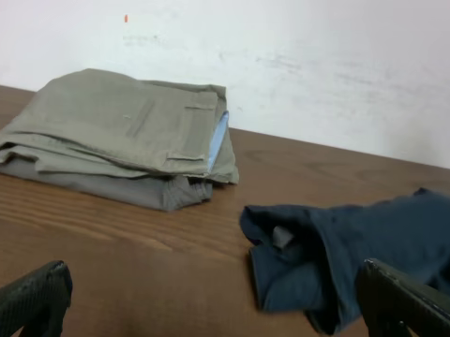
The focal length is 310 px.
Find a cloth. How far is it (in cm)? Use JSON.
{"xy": [168, 193], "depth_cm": 37.1}
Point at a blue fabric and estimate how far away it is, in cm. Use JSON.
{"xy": [222, 125], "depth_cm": 49.3}
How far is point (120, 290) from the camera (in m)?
0.271
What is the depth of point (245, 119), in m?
0.609
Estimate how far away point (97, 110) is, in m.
0.447
